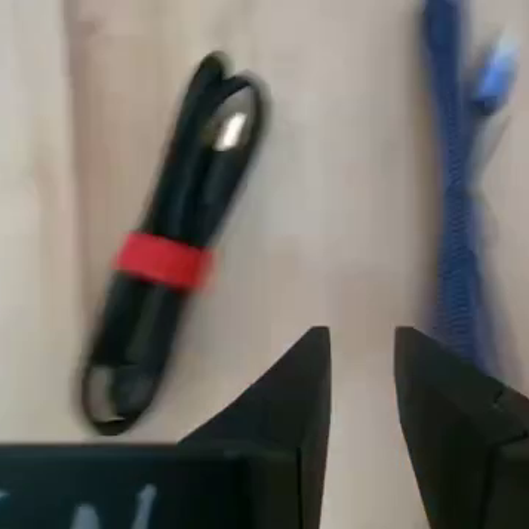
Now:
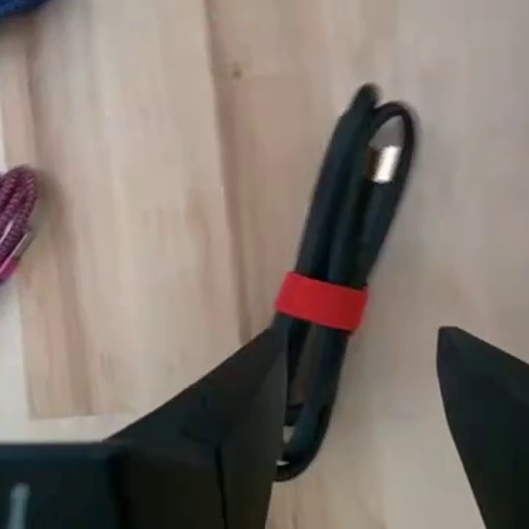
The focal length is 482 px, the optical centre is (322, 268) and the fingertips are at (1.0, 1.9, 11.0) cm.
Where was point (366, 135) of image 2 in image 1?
[212, 103]
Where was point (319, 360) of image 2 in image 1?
[155, 319]
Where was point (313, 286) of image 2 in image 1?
[155, 245]
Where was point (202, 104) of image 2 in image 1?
[52, 56]
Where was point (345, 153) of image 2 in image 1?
[191, 116]
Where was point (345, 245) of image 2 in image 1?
[189, 205]
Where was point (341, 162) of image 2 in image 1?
[187, 124]
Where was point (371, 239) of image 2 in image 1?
[214, 202]
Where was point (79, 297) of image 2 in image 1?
out of view
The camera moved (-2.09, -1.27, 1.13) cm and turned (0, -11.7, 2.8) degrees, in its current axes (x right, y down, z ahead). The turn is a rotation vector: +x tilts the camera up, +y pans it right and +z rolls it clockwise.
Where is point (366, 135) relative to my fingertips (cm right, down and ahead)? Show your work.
In image 1: (212, 103)
Lens distortion: small
Without the rotation = (212, 103) rotated by (0, 11.7, -2.8) degrees = (305, 110)
Disparity in x = 305 − 366 = -61 px
Pixels from centre = 305 − 322 = -17 px
Depth = (focal length × move right − pixels from centre × move ahead) ÷ disparity = (482 × (-2.09) − (-17) × 1.13) ÷ (-61) = (-1007.38 − (-19.21)) ÷ (-61) = -988.17 ÷ (-61) = 16.2 cm
Right of the camera = (x − centre x) × depth ÷ focal length = (366 − 322) × 16.2 ÷ 482 = 1.5 cm
Down from the camera = (y − centre y) × depth ÷ focal length = (135 − 268) × 16.2 ÷ 482 = -4.5 cm
Offset = (right, down, depth) − fingertips = (1.5, -4.5, 16.2) − (1.0, 1.9, 11.0) = (0.5, -6.4, 5.2) cm
Between the fingers? no
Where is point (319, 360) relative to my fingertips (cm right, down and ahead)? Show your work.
In image 1: (155, 319)
Lens distortion: small
Without the rotation = (155, 319) rotated by (0, 11.7, -2.8) degrees = (262, 322)
Disparity in x = 262 − 319 = -57 px
Pixels from centre = 262 − 322 = -60 px
Depth = (focal length × move right − pixels from centre × move ahead) ÷ disparity = (482 × (-2.09) − (-60) × 1.13) ÷ (-57) = (-1007.38 − (-67.8)) ÷ (-57) = -939.58 ÷ (-57) = 16.5 cm
Right of the camera = (x − centre x) × depth ÷ focal length = (319 − 322) × 16.5 ÷ 482 = -0.1 cm
Down from the camera = (y − centre y) × depth ÷ focal length = (360 − 268) × 16.5 ÷ 482 = 3.1 cm
Offset = (right, down, depth) − fingertips = (-0.1, 3.1, 16.5) − (1.0, 1.9, 11.0) = (-1.1, 1.2, 5.5) cm
Between the fingers? no
